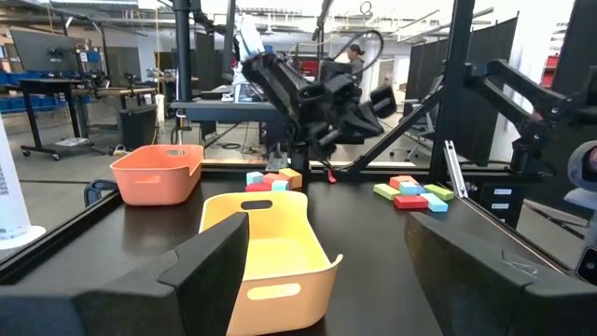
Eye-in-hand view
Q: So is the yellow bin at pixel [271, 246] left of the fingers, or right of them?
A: left
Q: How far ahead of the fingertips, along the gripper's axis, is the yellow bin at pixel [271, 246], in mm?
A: 291
